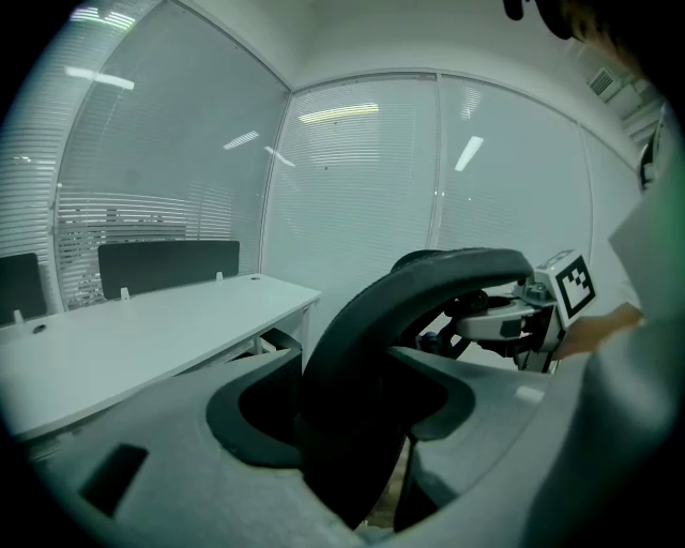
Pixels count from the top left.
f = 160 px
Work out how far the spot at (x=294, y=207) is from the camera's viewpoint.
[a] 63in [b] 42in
b
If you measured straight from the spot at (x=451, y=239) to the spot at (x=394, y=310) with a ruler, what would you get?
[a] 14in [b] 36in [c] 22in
b
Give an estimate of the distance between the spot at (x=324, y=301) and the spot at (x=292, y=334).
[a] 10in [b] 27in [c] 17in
c
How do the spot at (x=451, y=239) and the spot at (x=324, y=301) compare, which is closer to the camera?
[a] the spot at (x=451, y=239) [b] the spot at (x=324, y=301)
a
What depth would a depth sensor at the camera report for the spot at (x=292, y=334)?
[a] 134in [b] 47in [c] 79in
b
